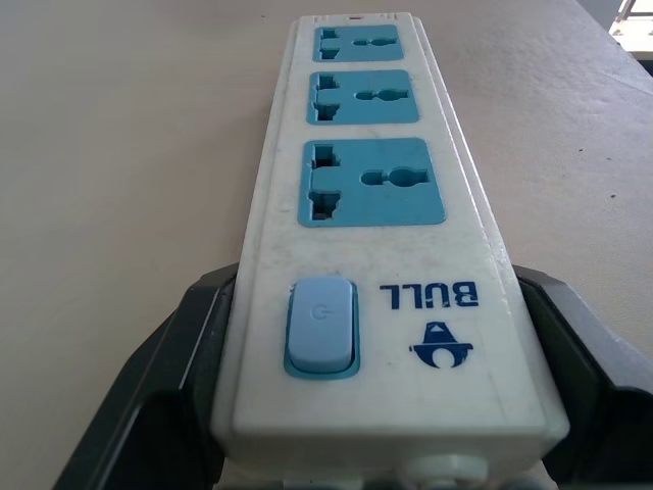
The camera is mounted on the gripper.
Give the true size of the blue switch near 321,327 along its longest axis. (Unit: mm) Roughly is fine.
18 mm
Grasp planning: width of the blue switch near 321,327 (mm)? Roughly is fine.
12 mm
